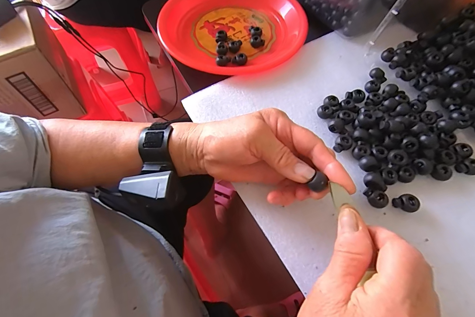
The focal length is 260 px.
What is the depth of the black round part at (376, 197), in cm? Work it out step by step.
Endpoints: (365, 196), (388, 196)
Actual size ≈ 2.3 cm
Size in the image = 388 − 365 = 23 px
Distance from the camera = focal length × actual size ÷ size in the image = 260 × 2.3 ÷ 23 = 26.0 cm
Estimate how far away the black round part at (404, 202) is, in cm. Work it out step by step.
Endpoints: (393, 198), (419, 208)
Actual size ≈ 2.9 cm
Size in the image = √((419 − 393)² + (208 − 198)²) = 28 px
Distance from the camera = focal length × actual size ÷ size in the image = 260 × 2.9 ÷ 28 = 26.9 cm
